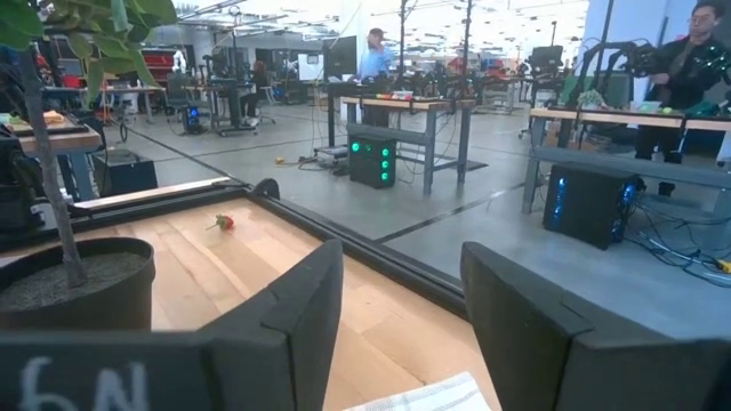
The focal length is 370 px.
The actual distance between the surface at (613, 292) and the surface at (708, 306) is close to 0.38 m.
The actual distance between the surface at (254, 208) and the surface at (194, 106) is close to 4.68 m.
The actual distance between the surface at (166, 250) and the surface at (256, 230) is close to 0.15 m.
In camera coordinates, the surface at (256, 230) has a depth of 0.65 m.
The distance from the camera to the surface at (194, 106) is 4.78 m.
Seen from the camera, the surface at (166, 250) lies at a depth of 0.58 m.
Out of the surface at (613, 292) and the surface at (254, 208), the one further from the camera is the surface at (613, 292).
